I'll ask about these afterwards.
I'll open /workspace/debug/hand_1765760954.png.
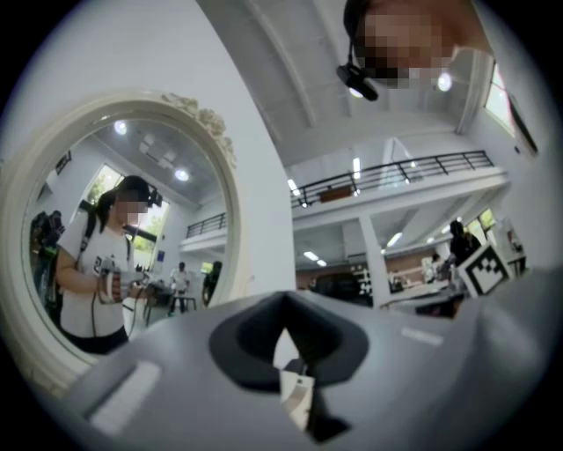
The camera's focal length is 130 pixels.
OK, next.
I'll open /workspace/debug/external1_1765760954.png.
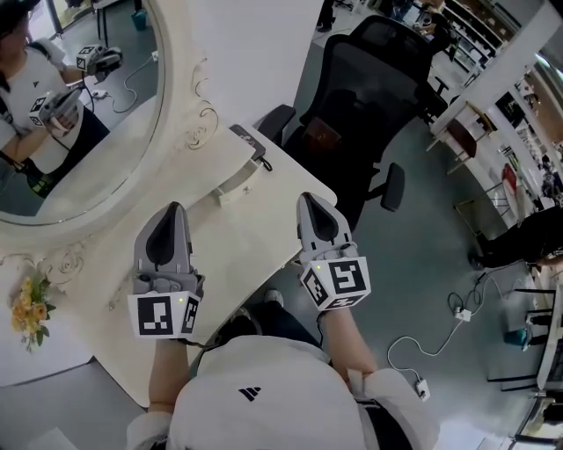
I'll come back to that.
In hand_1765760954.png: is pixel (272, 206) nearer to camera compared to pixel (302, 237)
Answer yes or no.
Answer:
yes
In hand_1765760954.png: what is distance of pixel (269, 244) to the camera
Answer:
56.6 cm
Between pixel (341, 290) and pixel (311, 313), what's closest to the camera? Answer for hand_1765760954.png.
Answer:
pixel (311, 313)
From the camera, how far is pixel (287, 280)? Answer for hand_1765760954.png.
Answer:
69.9 cm
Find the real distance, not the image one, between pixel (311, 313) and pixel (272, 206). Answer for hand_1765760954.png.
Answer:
63.1 cm
